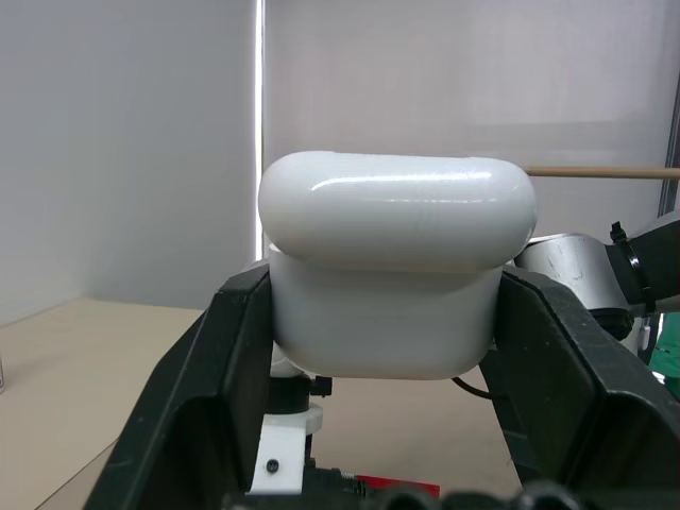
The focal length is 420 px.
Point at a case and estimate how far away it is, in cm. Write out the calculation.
Pixel: (395, 281)
Opposite edges: (269, 261), (500, 272)
Apparent size = sqrt((500 - 269)^2 + (272 - 261)^2) = 231 px
Real size ≈ 4.8 cm
Depth = focal length * real size / apparent size = 420 * 4.8 / 231 = 8.7 cm
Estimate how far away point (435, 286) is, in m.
0.084
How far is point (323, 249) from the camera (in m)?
0.074
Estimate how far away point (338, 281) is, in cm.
8.4
